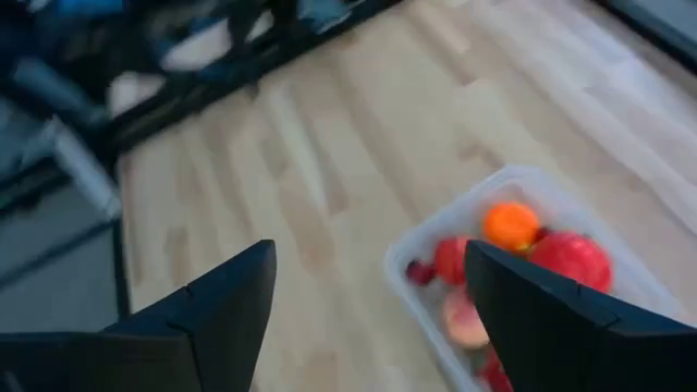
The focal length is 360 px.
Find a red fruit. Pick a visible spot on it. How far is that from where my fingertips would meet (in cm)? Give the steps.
Where the fingertips would meet: at (382, 255), depth ≈ 10.9 cm
Red fruit: at (564, 252), depth ≈ 27.2 cm
Ahead = object depth - fingertip depth = 27.2 - 10.9 = 16.3 cm
Right of the fingertips ≈ 15.7 cm
Down from the fingertips ≈ 2.5 cm
Distance = √(ahead² + right² + down²) = √(16.3² + 15.7² + 2.5²) = 22.8 cm
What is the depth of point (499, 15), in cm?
49.6
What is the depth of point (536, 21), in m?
0.476
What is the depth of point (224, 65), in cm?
57.0
